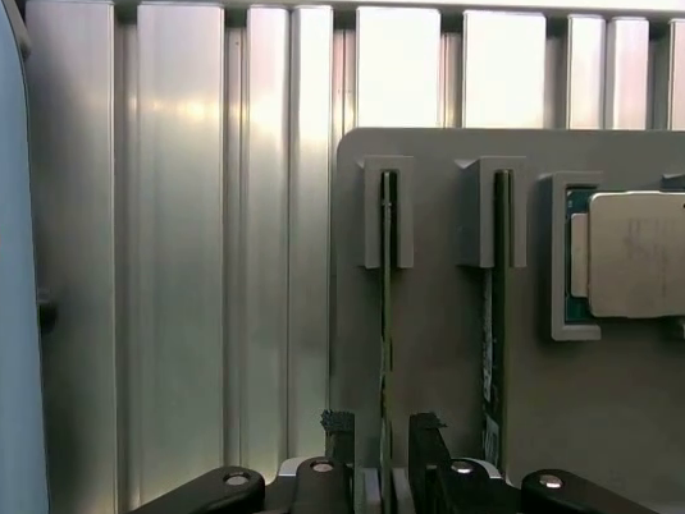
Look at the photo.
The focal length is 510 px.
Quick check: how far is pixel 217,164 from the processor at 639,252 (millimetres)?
152
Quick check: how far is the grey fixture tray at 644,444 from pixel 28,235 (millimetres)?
224
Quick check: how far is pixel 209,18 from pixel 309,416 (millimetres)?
152
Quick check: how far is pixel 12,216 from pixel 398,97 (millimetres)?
133
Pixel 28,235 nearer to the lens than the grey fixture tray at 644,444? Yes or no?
yes
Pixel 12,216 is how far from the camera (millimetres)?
152
